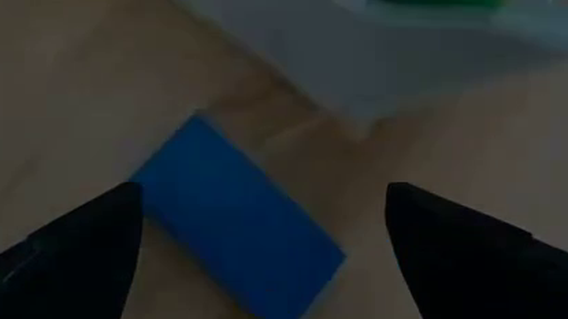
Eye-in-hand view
How far left or right should I steer the arm to line up with the blue bar block?
Just about 0.8 cm left.
What's the along-axis gap between the gripper tips and the blue bar block?
Around 1.4 cm forward.
Teleop question: on the wrist feed, do I drive up or down to aim at the blue bar block?
Camera frame says down.
